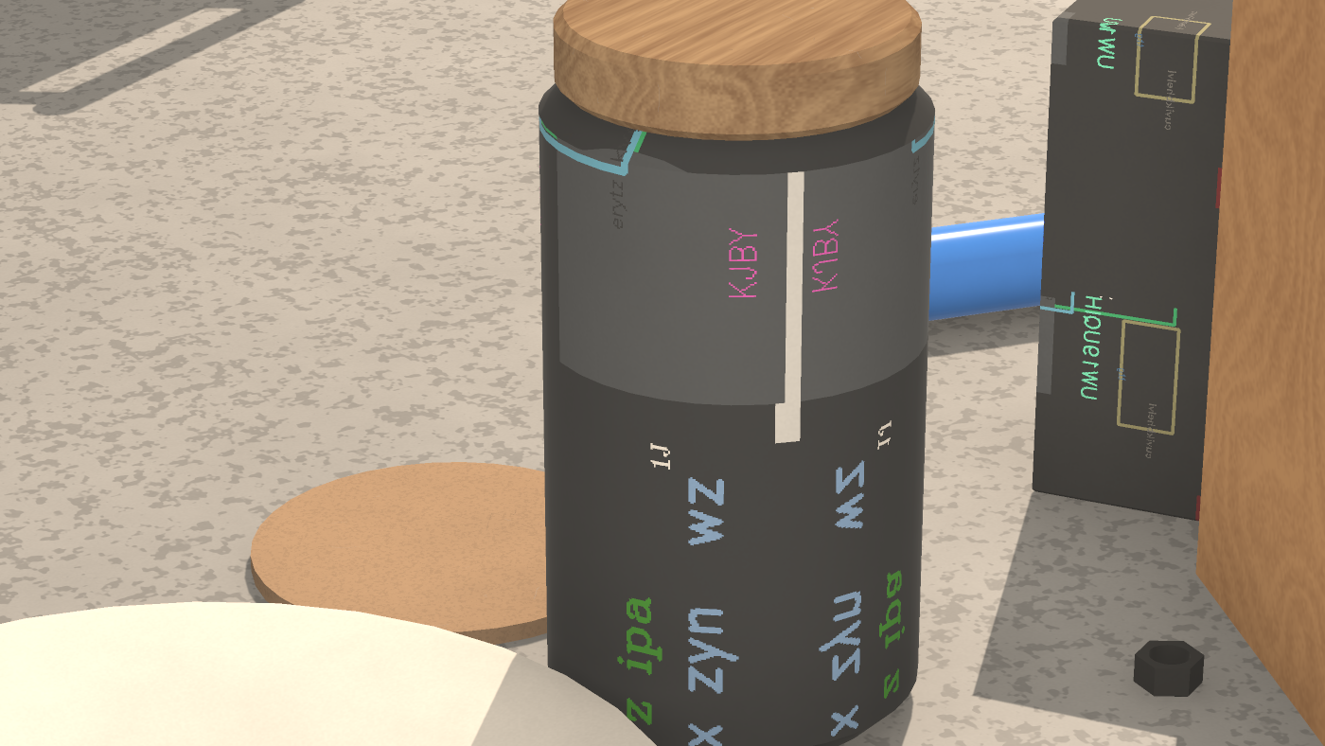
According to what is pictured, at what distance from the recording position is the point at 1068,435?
83.5cm

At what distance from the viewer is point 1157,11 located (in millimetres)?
802

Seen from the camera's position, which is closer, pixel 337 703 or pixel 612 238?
pixel 612 238

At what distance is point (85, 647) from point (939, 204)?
36.4 cm

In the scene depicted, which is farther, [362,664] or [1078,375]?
[1078,375]

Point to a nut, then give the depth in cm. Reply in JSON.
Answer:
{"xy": [1169, 668], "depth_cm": 74.8}

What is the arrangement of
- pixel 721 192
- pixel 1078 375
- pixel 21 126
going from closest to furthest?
pixel 721 192
pixel 1078 375
pixel 21 126

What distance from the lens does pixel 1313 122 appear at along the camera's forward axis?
710 mm

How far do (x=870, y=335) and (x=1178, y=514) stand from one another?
167mm

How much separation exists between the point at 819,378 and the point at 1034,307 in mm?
275

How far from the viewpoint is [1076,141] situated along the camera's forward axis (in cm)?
80.7

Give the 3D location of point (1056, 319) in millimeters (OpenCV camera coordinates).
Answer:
(92, -13, 825)

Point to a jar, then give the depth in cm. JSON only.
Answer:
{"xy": [736, 362], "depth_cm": 68.2}

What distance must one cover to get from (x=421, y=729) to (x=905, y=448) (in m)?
0.114

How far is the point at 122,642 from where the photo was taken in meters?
0.745

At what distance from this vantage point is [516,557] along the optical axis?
0.804 meters

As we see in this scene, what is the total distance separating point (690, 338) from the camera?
2.236 feet

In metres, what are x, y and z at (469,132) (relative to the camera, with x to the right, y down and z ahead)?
(-0.059, -0.074, 1.084)

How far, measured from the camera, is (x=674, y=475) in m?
0.694
